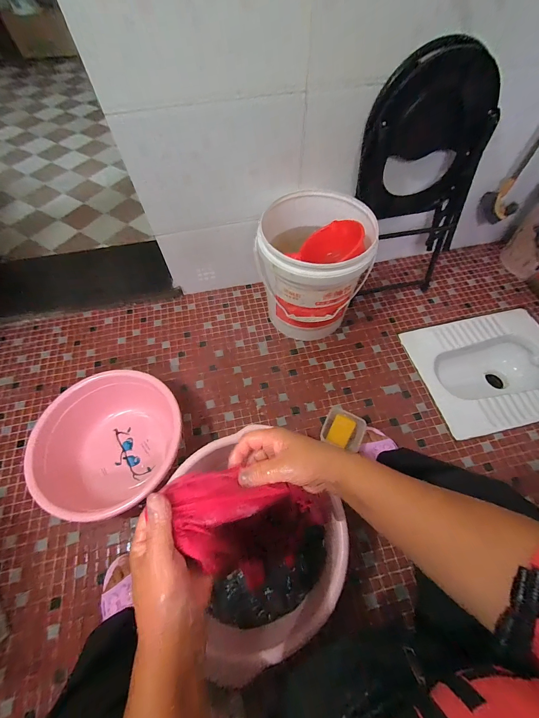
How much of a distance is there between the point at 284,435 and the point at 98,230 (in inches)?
49.75

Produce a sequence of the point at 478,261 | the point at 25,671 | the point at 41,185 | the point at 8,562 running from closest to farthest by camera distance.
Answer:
the point at 25,671
the point at 8,562
the point at 478,261
the point at 41,185

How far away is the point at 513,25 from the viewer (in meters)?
0.623

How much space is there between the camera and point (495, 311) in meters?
1.048

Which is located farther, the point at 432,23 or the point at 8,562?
the point at 8,562

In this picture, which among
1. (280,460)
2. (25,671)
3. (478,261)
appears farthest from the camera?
(478,261)

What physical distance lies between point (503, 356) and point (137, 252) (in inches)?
56.23

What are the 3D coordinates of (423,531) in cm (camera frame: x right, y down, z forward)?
(15.2, 17.0, 28.9)

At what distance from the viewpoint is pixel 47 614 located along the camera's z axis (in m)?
0.639

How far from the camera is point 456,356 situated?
45.11 inches

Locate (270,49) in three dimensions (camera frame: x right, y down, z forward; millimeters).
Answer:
(3, -620, 588)

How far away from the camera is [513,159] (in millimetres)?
866

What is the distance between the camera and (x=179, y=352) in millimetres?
984

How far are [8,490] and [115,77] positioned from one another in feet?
3.272

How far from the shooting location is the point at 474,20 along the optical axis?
1.991ft

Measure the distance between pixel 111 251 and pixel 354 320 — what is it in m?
0.962

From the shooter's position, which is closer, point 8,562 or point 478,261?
point 8,562

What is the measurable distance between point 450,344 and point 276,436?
87.9 cm

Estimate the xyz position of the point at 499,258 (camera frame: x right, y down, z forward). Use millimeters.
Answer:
(877, -383, 1120)

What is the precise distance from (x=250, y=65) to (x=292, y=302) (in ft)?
1.682

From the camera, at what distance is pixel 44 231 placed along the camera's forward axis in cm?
120.7

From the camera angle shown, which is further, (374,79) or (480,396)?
(480,396)

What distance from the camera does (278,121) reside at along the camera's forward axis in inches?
27.25
